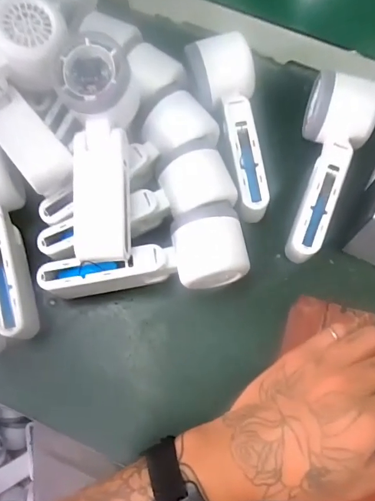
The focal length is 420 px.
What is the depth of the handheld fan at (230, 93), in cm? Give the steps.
Edge pixels: (214, 35), (254, 222)
Actual size ≈ 16.7 cm
Apparent size = √((254 − 214)² + (222 − 35)²) = 191 px
Distance = focal length × actual size / apparent size = 420 × 16.7 / 191 = 36.7 cm
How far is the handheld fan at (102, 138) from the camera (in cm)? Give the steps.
Edge pixels: (92, 31), (116, 262)
Actual size ≈ 18.3 cm
Apparent size = √((116 − 92)² + (262 − 31)²) = 232 px
Distance = focal length × actual size / apparent size = 420 × 18.3 / 232 = 33.1 cm
